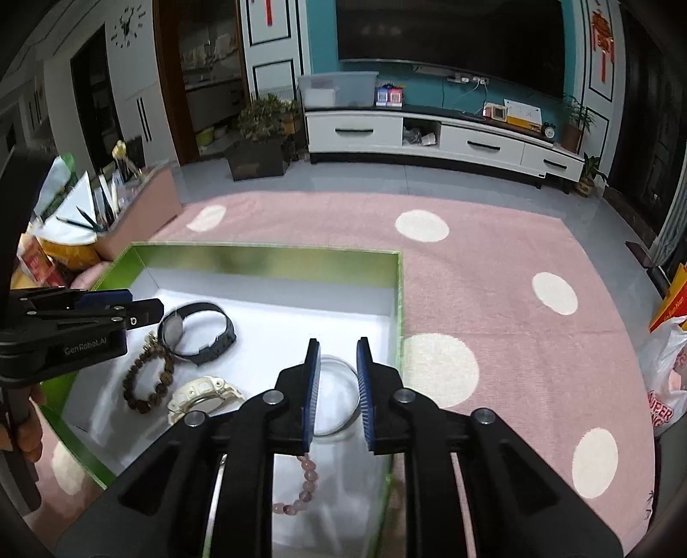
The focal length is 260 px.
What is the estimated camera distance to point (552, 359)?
18.0 cm

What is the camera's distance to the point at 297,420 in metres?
0.070

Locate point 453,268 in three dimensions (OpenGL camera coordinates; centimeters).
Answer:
(12.5, 1.1, -27.3)

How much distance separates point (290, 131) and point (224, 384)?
1826mm

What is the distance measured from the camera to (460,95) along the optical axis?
1.378 meters

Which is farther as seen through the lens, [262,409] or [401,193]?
[401,193]

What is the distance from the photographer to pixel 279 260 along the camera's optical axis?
0.203 meters

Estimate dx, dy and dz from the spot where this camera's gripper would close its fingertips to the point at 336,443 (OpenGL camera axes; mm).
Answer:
(-4, -75, -26)

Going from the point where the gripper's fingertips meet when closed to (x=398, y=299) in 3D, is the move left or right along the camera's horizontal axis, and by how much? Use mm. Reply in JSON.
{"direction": "right", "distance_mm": 34}

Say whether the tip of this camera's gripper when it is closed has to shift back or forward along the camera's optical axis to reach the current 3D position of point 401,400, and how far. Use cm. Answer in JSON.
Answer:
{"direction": "back", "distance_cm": 5.4}

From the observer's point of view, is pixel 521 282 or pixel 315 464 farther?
pixel 521 282

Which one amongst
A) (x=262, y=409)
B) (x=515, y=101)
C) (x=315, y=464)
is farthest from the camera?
(x=515, y=101)

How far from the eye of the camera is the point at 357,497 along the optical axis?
0.411 feet

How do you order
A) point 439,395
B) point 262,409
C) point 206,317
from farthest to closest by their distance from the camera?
point 206,317 → point 439,395 → point 262,409

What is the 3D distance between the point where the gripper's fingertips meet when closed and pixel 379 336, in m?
0.093

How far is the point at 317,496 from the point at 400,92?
181.2 centimetres

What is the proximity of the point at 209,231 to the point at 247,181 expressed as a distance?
4.663 feet

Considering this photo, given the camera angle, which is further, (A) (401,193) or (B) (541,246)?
(A) (401,193)

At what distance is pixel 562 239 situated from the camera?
0.304m

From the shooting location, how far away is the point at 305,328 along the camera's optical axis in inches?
8.91

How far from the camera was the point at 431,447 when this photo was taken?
0.055m

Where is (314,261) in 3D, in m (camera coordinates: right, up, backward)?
(-0.019, 0.013, -0.198)

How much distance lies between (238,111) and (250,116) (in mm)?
2026

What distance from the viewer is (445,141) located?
139.2 centimetres

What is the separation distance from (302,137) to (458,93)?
116.6 centimetres

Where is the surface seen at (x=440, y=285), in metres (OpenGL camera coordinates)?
(0.103, -0.007, -0.257)

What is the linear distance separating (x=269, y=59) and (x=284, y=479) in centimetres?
215.8
